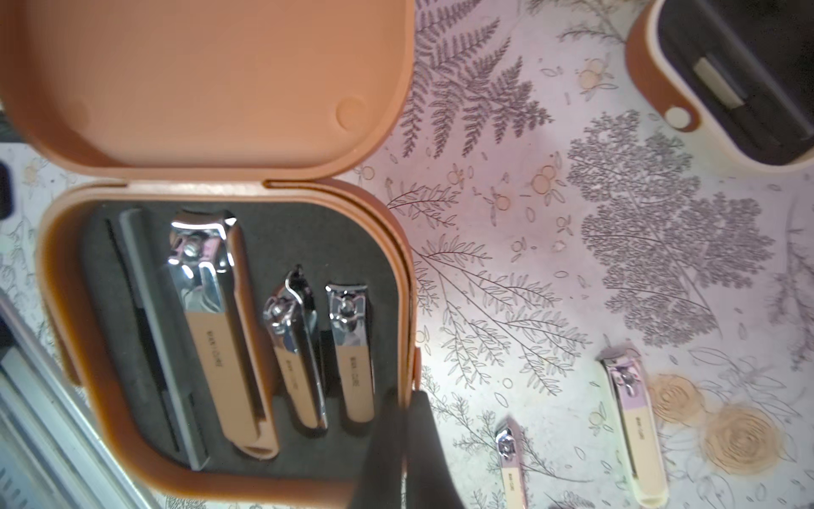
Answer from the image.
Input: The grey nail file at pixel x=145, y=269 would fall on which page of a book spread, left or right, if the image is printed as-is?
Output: left
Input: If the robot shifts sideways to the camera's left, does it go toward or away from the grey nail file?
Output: toward
